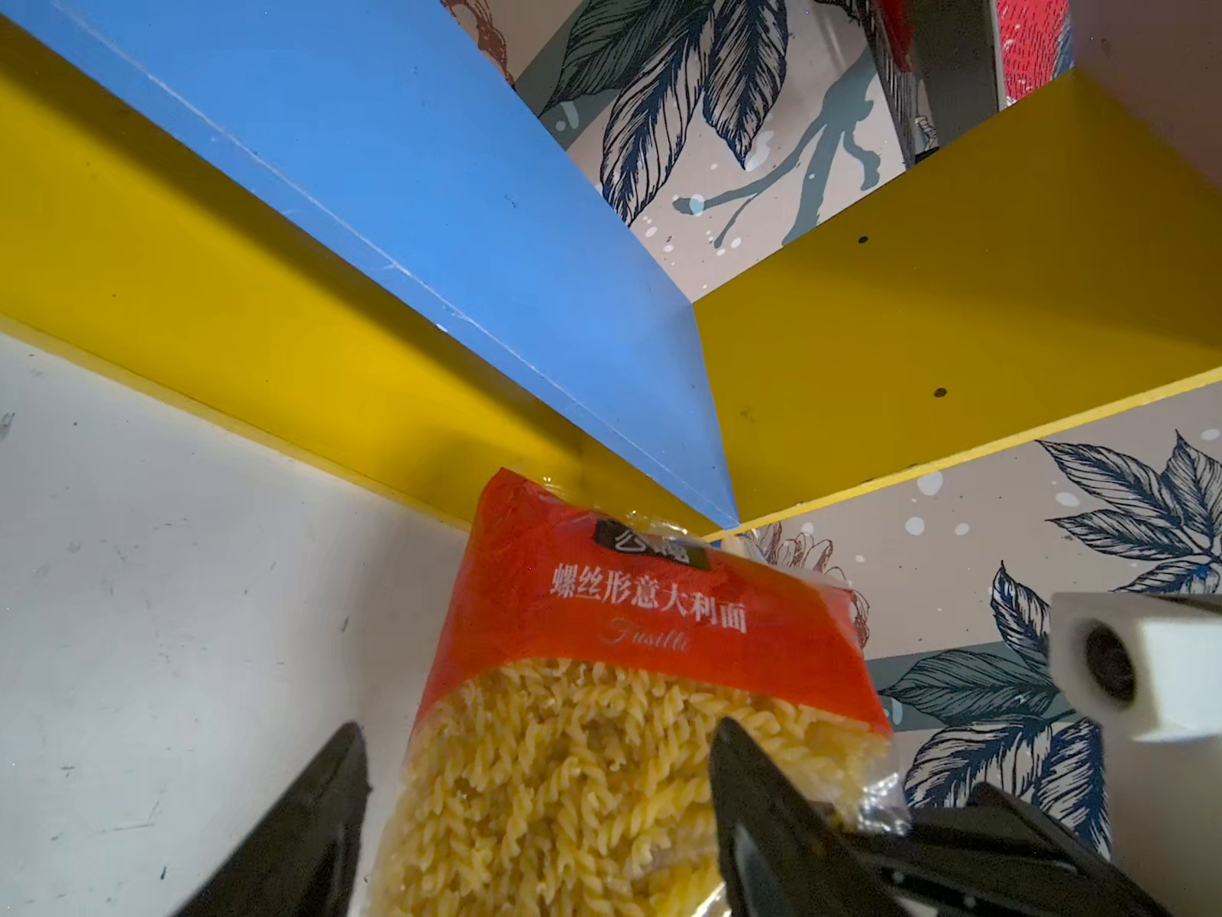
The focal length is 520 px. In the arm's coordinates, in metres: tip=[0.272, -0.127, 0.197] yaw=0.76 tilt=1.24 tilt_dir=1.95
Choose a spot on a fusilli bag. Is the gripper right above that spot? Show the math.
Fusilli bag: at (618, 635)
Spot straight below the gripper: (174, 794)
Offset right in the image ≈ 0.080 m
Offset up in the image ≈ 0.041 m
Image right, in the arm's axes = (cos(yaw), sin(yaw)) = (cos(0.76), sin(0.76)) = (0.725, 0.689)
Image up, in the arm's axes = (-sin(yaw), cos(yaw)) = (-0.689, 0.725)
Move = offset right · image right + offset up · image up = 0.080 · (0.725, 0.689) + 0.041 · (-0.689, 0.725) = (0.030, 0.085) m
Target = tip + move = (0.272, -0.127) + (0.030, 0.085) = (0.302, -0.042) m
Distance to move = √(0.030² + 0.085²) = 0.090 m
Lined up (within 0.02 m)? 0.090 ≥ 0.02, so no
